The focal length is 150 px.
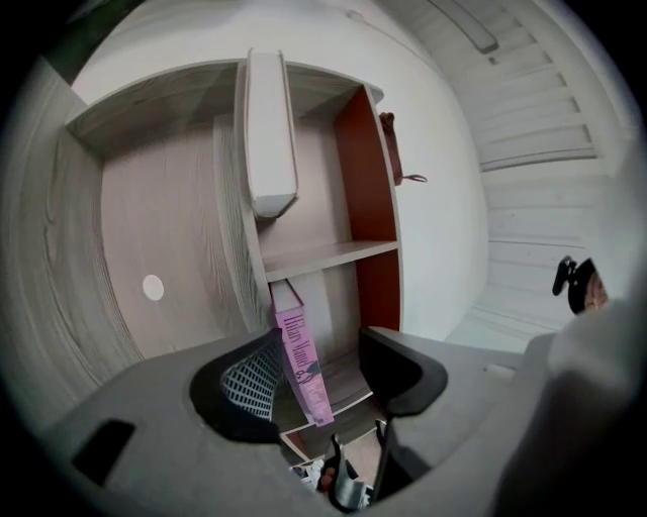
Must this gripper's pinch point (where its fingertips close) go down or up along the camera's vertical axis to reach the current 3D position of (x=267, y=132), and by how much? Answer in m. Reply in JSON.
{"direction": "up", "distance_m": 0.171}

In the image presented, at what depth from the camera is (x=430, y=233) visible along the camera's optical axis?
506 mm

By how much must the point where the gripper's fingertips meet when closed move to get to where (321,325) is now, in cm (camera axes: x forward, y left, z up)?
(23.5, 1.3, -11.1)

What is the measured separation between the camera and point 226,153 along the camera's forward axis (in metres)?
0.22

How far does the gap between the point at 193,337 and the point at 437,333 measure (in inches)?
38.86

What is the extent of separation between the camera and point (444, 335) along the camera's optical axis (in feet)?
2.33

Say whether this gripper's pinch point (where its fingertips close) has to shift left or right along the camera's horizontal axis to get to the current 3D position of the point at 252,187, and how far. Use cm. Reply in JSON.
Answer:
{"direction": "left", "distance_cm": 7.1}

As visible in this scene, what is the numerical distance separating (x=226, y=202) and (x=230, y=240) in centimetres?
6.8

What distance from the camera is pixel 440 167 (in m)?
0.53

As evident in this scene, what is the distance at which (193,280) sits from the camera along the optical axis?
0.22m

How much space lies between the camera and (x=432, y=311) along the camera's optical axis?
577mm

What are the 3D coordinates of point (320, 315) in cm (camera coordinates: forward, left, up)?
(34.1, 0.8, -13.7)

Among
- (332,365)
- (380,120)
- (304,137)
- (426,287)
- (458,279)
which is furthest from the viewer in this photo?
(458,279)

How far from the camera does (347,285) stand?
0.36 m

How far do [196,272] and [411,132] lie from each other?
780 mm

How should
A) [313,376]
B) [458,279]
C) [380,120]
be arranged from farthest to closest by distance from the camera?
[458,279] > [380,120] > [313,376]

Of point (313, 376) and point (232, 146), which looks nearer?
point (313, 376)

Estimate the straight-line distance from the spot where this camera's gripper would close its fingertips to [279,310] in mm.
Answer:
59

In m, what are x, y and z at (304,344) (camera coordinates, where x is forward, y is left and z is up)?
(0.150, 0.021, -0.095)

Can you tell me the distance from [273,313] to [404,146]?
0.61 meters

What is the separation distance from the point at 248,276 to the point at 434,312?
754 mm

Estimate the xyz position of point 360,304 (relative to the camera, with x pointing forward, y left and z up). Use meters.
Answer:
(0.375, -0.092, -0.122)

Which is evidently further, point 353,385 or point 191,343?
point 353,385

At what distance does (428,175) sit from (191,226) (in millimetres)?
739

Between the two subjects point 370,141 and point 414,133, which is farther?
point 414,133

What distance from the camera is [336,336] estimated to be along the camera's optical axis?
1.196 feet

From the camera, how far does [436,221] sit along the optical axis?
0.52 m
